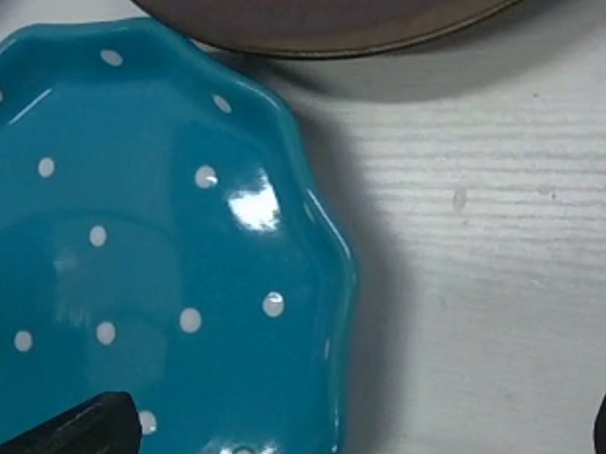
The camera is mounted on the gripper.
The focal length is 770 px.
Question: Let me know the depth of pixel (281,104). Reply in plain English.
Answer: The depth is 0.222 m.

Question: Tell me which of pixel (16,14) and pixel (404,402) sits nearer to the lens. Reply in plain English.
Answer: Closer: pixel (404,402)

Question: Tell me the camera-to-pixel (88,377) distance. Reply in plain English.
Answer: About 0.259 m from the camera.

